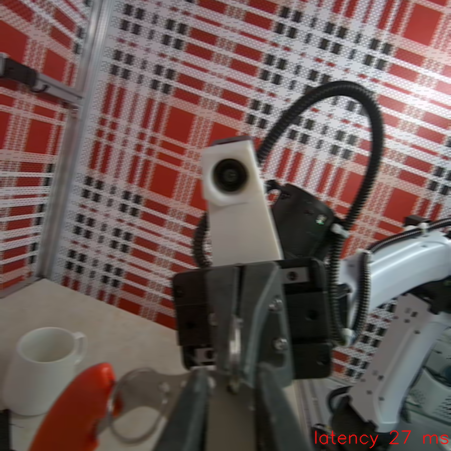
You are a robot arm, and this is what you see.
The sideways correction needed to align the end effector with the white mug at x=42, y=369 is 267 mm left.
